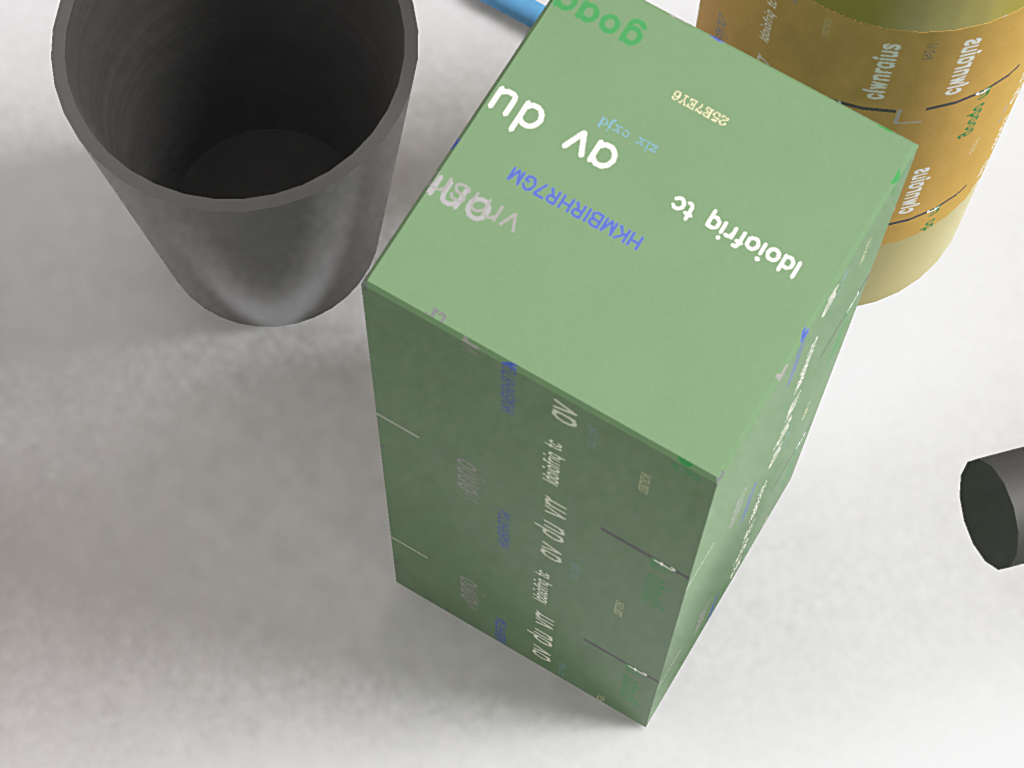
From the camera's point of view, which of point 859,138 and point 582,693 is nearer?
point 859,138

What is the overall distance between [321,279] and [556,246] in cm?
18.2

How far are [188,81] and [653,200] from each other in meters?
0.215

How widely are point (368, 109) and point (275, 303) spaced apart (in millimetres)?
52

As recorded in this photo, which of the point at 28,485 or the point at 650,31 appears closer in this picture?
the point at 650,31

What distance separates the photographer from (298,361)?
0.634m

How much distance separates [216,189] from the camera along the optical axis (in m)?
0.645

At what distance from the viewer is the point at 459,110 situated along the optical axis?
2.157 ft

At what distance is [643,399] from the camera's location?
0.424 meters

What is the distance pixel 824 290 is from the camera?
43.1 centimetres

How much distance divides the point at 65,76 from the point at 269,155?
0.105 meters

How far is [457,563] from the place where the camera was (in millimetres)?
564

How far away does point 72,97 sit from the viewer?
547 millimetres

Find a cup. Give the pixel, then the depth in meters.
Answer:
[245,137], 0.650 meters

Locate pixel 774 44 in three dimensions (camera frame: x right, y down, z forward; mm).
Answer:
(55, -71, 527)

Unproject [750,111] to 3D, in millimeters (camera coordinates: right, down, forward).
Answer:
(42, -48, 443)

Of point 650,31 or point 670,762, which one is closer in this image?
point 650,31

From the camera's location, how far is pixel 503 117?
44.2 cm
